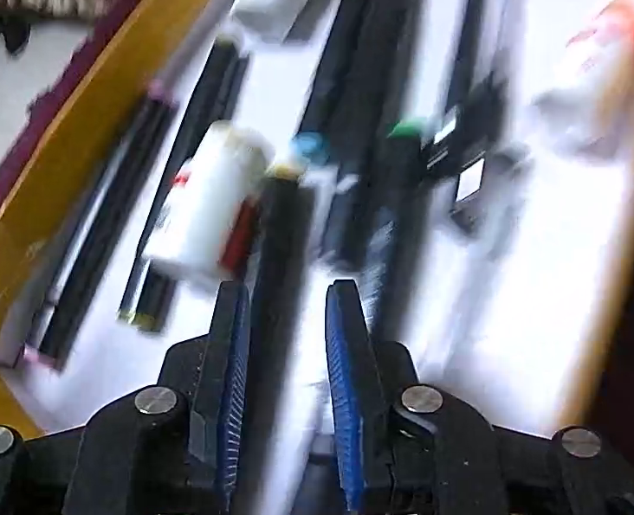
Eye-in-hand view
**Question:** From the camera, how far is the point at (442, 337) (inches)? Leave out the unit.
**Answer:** 6.2

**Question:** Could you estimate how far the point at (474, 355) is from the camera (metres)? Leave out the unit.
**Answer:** 0.153

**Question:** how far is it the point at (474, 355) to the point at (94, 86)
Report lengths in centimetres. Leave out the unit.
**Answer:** 19.7

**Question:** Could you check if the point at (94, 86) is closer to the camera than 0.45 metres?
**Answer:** yes

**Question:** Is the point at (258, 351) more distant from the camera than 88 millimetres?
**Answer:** yes

